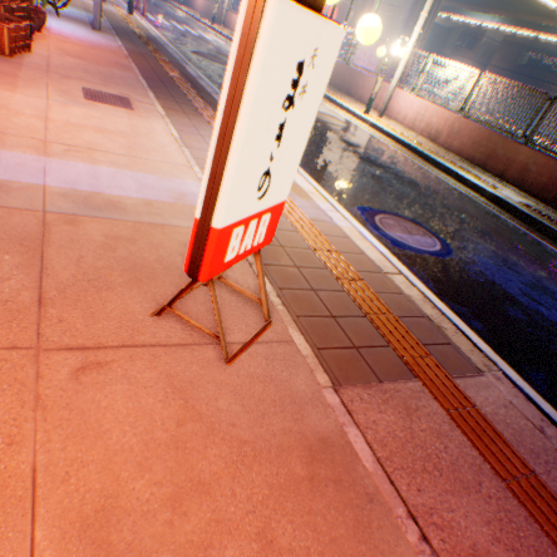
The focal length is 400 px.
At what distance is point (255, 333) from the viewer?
2588 mm

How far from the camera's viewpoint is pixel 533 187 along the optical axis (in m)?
11.4

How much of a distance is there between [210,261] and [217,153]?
50 cm

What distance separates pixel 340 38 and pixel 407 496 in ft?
7.41

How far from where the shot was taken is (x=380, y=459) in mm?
2056

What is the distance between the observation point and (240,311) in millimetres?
2774

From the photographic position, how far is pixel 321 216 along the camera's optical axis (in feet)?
16.2

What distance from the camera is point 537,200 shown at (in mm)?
11232

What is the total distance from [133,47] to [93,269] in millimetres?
10519

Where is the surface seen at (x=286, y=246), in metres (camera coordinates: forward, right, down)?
(3.91, 0.07, -0.28)

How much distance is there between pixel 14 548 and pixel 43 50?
334 inches

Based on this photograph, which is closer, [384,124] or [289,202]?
[289,202]

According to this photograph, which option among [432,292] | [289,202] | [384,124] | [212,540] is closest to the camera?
[212,540]

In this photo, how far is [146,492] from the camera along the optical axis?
1.52 m

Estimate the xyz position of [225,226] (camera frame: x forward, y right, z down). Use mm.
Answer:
(1923, -254, -234)

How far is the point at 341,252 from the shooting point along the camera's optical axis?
4212mm

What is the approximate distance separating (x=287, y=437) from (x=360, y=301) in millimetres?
1717

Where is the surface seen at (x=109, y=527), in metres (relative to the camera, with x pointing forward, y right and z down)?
(1.36, -0.62, 0.92)

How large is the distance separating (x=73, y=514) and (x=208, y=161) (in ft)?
4.91

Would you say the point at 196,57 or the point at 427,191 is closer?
the point at 427,191

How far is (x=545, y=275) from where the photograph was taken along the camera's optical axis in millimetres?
6683

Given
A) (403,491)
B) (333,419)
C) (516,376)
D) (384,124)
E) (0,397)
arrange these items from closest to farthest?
1. (0,397)
2. (403,491)
3. (333,419)
4. (516,376)
5. (384,124)

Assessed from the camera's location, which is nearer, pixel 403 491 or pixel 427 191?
pixel 403 491
